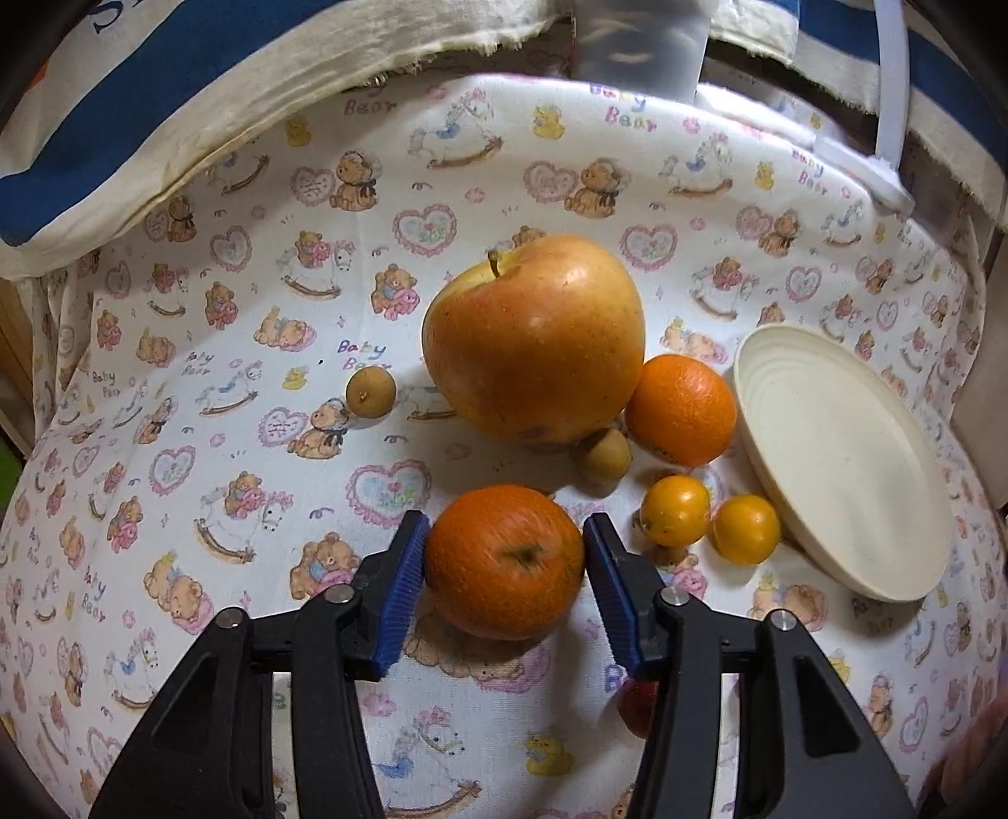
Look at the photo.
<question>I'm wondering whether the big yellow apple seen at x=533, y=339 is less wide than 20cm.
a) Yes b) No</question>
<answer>a) Yes</answer>
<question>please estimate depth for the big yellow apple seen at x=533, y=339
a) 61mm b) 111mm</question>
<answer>b) 111mm</answer>
